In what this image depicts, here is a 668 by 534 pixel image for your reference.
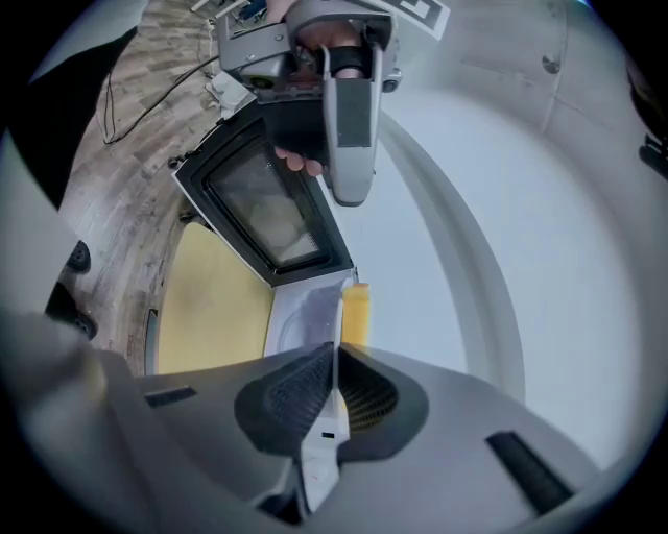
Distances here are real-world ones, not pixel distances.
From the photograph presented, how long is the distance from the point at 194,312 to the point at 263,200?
24.1 cm

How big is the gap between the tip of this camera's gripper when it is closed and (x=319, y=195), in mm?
215

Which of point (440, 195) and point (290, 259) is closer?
point (290, 259)

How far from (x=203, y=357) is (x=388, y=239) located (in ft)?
2.75

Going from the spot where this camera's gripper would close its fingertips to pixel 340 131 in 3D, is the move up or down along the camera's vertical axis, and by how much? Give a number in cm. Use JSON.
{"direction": "up", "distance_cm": 12.7}

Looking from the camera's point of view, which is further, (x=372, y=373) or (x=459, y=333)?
(x=459, y=333)

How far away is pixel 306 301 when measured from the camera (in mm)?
490

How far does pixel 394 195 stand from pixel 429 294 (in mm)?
630

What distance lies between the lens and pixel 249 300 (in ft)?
1.15

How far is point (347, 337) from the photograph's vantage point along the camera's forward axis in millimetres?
120

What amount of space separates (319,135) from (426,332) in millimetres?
727

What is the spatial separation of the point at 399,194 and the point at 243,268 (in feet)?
3.07

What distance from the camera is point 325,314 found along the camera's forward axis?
23.27 inches

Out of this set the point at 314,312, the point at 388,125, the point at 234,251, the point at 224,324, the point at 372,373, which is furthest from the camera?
the point at 388,125

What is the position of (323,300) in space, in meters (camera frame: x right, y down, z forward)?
(-0.050, 0.118, 0.532)

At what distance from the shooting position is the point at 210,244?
10.92 inches

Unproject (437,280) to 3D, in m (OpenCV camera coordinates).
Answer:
(0.460, 0.062, 0.651)

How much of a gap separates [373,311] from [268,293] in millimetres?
460

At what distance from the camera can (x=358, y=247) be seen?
0.83 meters

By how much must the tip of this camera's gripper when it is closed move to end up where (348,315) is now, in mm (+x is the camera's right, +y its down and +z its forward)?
(15, -14, 17)

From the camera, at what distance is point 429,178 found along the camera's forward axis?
0.85 meters

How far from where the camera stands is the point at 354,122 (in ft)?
0.22

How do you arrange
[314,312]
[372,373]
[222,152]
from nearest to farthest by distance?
[372,373] → [222,152] → [314,312]

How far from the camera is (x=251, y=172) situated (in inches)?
8.70

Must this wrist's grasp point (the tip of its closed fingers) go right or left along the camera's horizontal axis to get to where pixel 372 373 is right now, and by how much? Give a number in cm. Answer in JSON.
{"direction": "right", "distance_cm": 2.4}

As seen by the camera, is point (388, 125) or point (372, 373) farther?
point (388, 125)

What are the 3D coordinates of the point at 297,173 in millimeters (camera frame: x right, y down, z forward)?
(-60, -142, 217)
